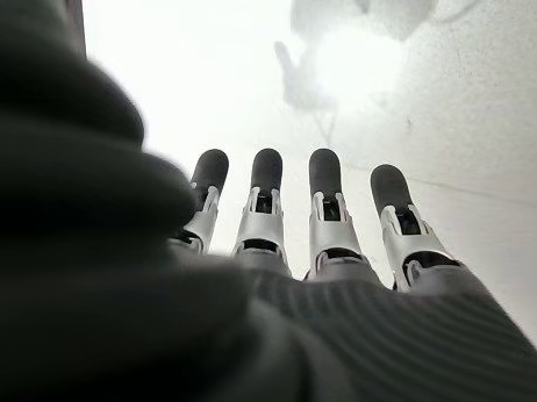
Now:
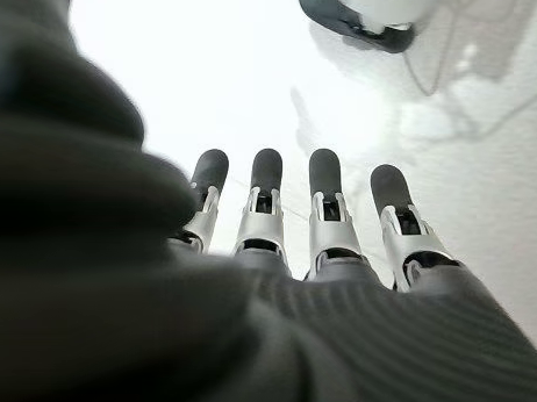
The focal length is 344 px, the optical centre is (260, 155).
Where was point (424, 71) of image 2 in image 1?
[446, 1]
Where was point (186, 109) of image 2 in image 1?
[218, 99]
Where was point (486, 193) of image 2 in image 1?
[526, 104]
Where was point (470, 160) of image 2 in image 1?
[505, 77]
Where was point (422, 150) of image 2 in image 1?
[457, 79]
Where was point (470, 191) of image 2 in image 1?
[510, 106]
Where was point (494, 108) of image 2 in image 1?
[521, 20]
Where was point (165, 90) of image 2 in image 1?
[193, 85]
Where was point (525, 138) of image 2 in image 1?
out of view
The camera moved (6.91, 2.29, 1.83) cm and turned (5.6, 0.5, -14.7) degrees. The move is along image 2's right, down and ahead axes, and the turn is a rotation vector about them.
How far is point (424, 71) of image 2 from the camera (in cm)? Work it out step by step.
Match in image 1: (446, 1)
Lens distortion: small
Corrected for the turn = (446, 1) rotated by (-5.6, -0.5, 14.7) degrees = (464, 89)
Shift in x = 464 - 424 = 40 px
Pixels from centre = 464 - 260 = 204 px
Depth = (focal length * move right - pixels from centre * move ahead) / shift = (344 * 6.91 - 204 * 1.83) / 40 = (2377.04 - 373.32) / 40 = 2003.72 / 40 = 50.1 cm
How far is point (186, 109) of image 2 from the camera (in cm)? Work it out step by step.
Match in image 1: (218, 99)
Lens distortion: small
Corrected for the turn = (218, 99) rotated by (-5.6, -0.5, 14.7) degrees = (227, 124)
Shift in x = 227 - 186 = 41 px
Pixels from centre = 227 - 260 = -33 px
Depth = (focal length * move right - pixels from centre * move ahead) / shift = (344 * 6.91 - (-33) * 1.83) / 41 = (2377.04 - (-60.39)) / 41 = 2437.43 / 41 = 59.4 cm
